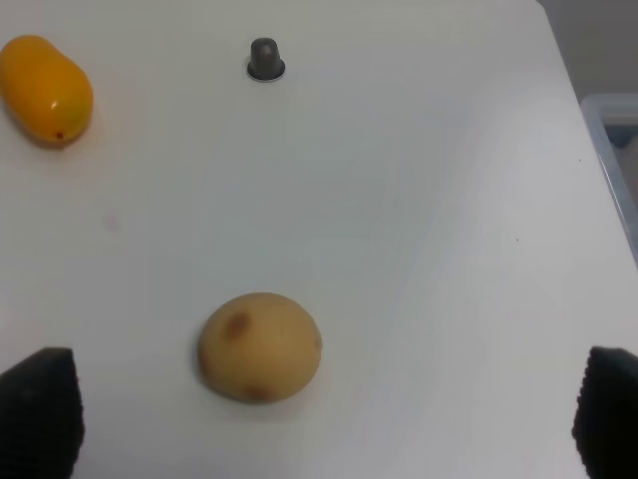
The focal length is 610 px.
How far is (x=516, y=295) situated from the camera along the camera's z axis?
428mm

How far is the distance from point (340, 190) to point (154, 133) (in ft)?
0.546

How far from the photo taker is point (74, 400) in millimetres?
117

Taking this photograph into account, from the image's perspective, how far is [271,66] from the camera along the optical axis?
1.799ft

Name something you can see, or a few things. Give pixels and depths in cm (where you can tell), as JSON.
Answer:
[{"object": "potato", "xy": [260, 345], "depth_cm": 34.8}, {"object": "clear bin", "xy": [613, 150]}]

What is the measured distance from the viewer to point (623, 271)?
0.443 m

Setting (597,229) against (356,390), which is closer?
(356,390)

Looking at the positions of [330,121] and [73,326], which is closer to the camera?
[73,326]

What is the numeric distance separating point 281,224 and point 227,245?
0.044 m

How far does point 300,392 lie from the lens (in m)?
0.382

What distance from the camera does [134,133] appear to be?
51.2 cm

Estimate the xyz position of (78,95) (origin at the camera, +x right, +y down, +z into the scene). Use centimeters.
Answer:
(-19.0, -11.2, 47.9)

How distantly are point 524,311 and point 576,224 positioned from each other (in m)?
0.095

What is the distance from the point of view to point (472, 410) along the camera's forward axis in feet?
1.242

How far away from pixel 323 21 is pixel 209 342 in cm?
38.0

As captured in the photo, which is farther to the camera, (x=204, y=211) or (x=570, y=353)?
(x=204, y=211)

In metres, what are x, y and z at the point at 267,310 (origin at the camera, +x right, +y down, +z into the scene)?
(-0.032, 0.043, 0.364)

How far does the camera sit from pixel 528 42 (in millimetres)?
598
